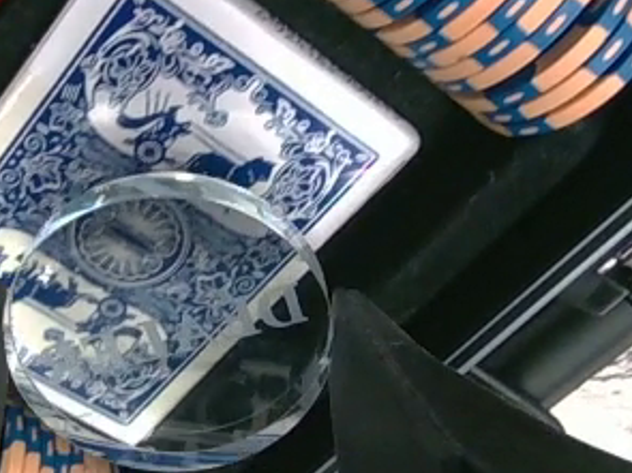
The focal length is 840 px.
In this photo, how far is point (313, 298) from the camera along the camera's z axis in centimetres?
14.6

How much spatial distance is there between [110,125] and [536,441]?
0.293 feet

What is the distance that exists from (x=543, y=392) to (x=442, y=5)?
10.8cm

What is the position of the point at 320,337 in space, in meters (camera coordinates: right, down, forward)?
(0.000, 0.017, 0.145)

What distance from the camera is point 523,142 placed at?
0.14 m

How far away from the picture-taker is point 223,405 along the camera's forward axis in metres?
0.15

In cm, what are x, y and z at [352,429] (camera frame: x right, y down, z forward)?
(0.5, 2.7, 11.9)

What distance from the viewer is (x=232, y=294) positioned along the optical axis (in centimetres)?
14.4

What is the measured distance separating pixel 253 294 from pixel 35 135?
0.05 m

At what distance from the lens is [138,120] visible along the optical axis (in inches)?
5.58

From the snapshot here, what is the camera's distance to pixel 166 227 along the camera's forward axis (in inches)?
5.49

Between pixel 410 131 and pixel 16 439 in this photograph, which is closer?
pixel 410 131

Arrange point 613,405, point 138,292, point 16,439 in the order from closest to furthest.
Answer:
point 138,292 → point 16,439 → point 613,405

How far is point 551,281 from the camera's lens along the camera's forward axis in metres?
0.14

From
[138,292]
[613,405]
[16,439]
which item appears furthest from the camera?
[613,405]

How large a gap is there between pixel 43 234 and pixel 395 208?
0.210ft

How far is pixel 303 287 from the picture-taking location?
0.15 meters

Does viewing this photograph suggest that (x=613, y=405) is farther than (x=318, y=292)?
Yes

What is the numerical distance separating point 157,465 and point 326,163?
0.06 metres

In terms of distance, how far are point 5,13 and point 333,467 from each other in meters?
0.10

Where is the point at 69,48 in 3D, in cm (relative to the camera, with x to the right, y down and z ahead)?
(-4.1, -3.1, 13.4)

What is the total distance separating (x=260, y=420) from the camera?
0.15 meters
